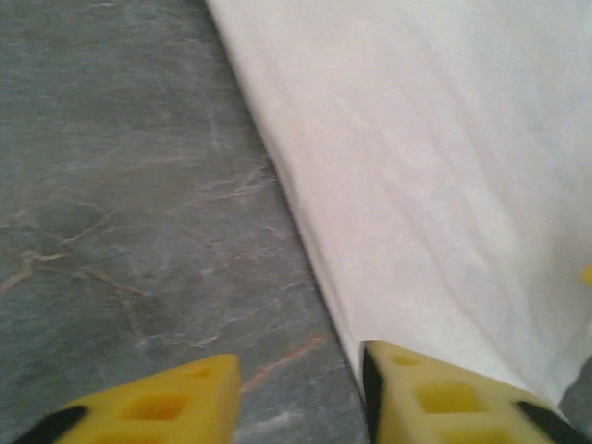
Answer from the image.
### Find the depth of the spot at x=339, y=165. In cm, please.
Looks like 20.6 cm.

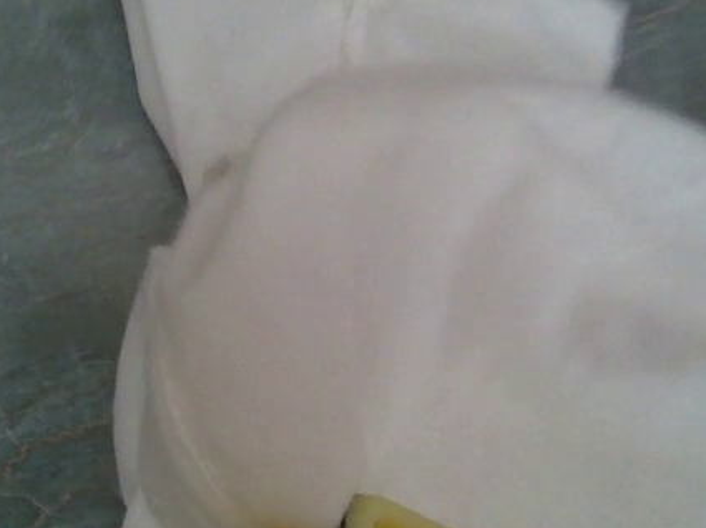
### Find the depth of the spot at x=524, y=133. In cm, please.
Looks like 18.5 cm.

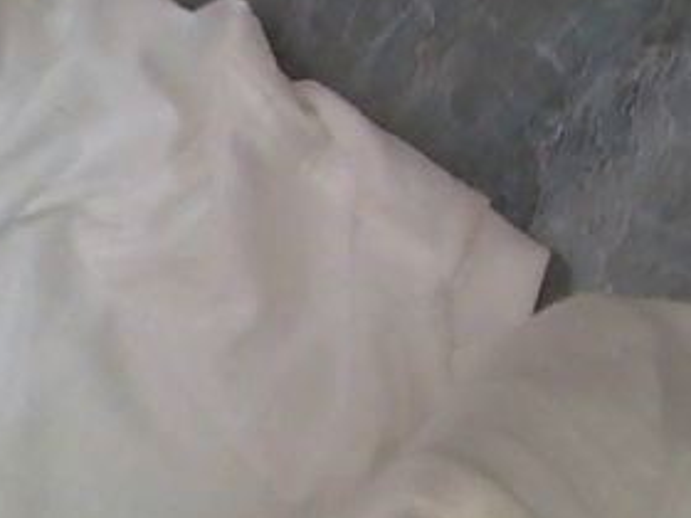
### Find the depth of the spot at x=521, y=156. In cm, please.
Looks like 27.1 cm.

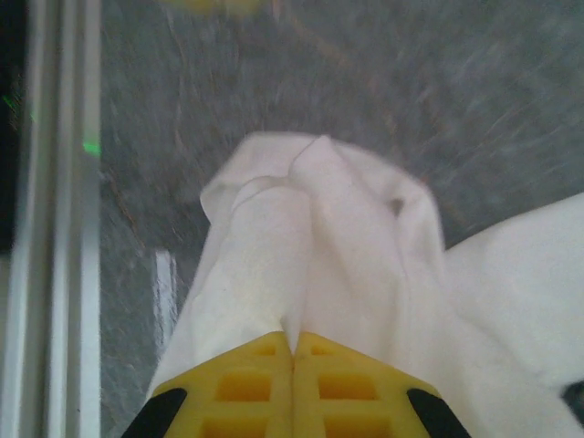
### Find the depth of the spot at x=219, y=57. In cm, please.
Looks like 23.2 cm.

